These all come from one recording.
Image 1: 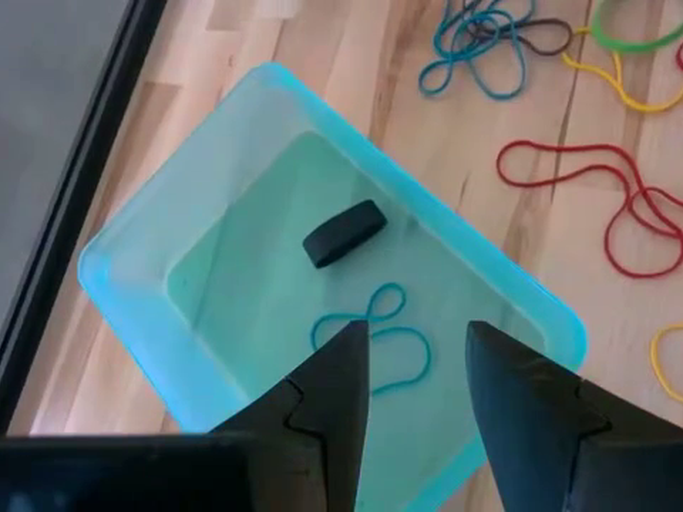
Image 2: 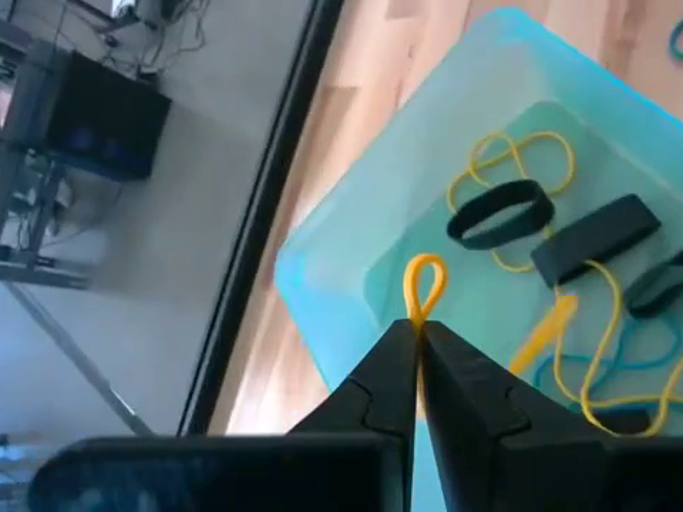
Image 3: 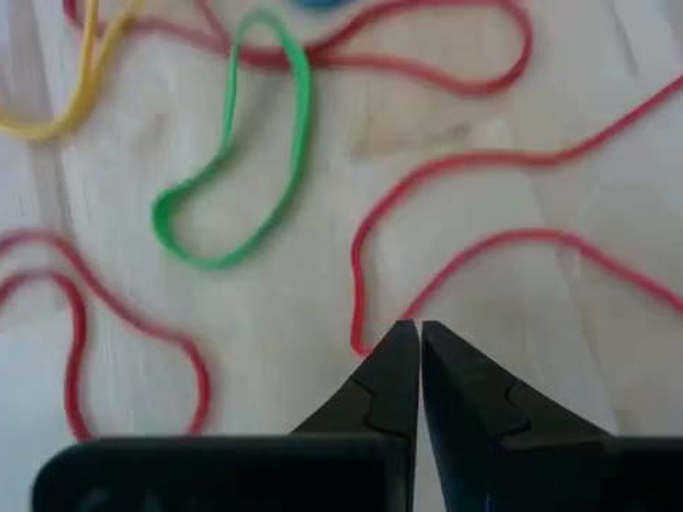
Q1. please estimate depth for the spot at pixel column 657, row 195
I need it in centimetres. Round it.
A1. 11 cm

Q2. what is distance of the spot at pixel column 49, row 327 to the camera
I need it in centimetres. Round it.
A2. 14 cm

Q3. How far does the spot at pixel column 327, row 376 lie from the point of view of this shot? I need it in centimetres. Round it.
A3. 12 cm

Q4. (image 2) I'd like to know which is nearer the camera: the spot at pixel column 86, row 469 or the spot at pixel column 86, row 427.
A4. the spot at pixel column 86, row 469

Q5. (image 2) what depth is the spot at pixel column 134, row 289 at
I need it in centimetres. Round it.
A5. 233 cm

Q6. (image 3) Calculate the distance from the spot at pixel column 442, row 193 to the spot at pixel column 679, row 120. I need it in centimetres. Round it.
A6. 6 cm

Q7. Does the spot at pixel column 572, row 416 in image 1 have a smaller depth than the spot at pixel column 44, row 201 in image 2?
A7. yes

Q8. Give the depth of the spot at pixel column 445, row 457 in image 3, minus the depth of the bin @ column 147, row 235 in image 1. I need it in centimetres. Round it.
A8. -25 cm

